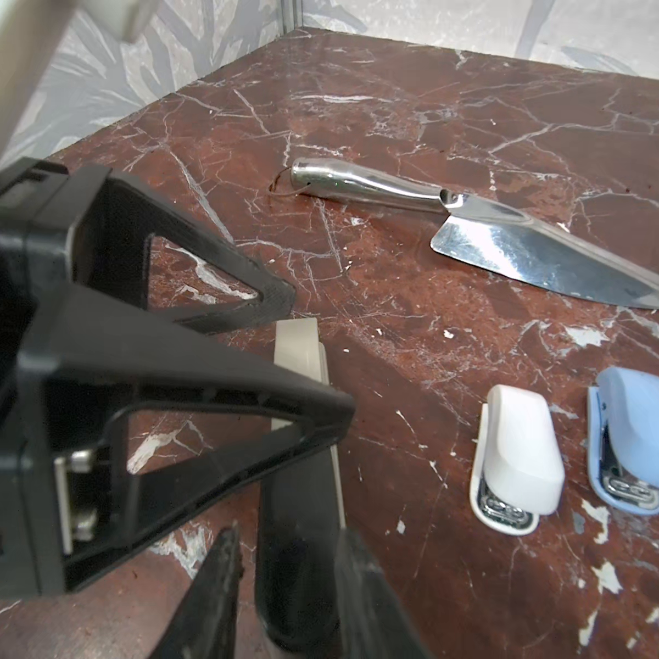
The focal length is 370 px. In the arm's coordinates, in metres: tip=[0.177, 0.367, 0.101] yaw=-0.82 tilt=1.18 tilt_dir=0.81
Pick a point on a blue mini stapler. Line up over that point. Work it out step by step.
Blue mini stapler: at (646, 451)
Spot straight below the gripper: (309, 597)
Error right in the image ≈ 0.142 m
Error up in the image ≈ 0.040 m
Image right, in the arm's axes = (cos(yaw), sin(yaw)) = (cos(-0.82), sin(-0.82)) = (0.682, -0.731)
Image up, in the arm's axes = (-sin(yaw), cos(yaw)) = (0.731, 0.682)
Move = error right × image right + error up × image up = 0.142 × (0.682, -0.731) + 0.040 × (0.731, 0.682) = (0.126, -0.077) m
Target = tip + move = (0.177, 0.367) + (0.126, -0.077) = (0.303, 0.290) m
Length of the move = √(0.126² + (-0.077)²) = 0.148 m
Already lined up (within 0.02 m)? 0.148 ≥ 0.02, so no
